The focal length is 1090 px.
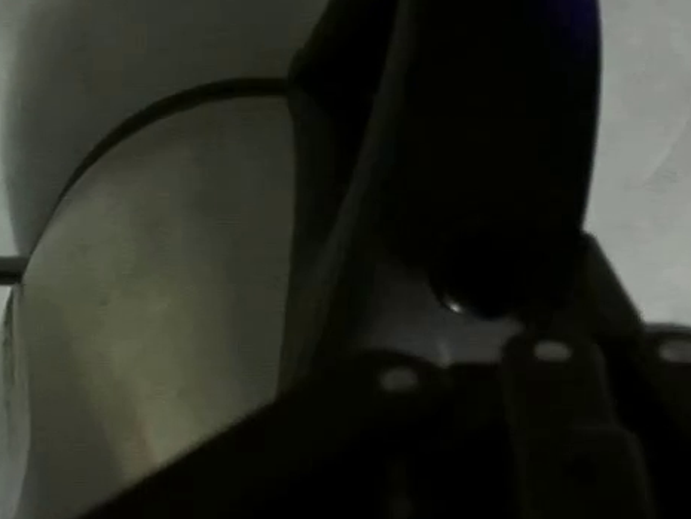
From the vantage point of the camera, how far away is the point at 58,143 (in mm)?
381

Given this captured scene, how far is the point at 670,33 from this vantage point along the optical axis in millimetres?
397

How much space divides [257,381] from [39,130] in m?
0.202

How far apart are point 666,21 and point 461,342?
0.270 m

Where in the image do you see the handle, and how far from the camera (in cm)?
(503, 28), 17.5 cm

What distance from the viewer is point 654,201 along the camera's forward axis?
415 millimetres

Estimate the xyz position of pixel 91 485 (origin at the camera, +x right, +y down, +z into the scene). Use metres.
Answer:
(-0.049, 0.043, 0.214)

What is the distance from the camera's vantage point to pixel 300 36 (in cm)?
37.8

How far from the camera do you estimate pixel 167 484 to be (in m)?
0.104

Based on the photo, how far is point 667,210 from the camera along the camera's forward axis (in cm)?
41.7

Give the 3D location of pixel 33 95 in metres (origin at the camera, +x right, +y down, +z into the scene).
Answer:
(-0.108, -0.057, 0.375)

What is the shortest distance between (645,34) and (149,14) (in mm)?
180

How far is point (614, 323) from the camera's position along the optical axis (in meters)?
0.140

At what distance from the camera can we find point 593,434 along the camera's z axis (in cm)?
10.5

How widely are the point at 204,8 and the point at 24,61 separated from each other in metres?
0.064
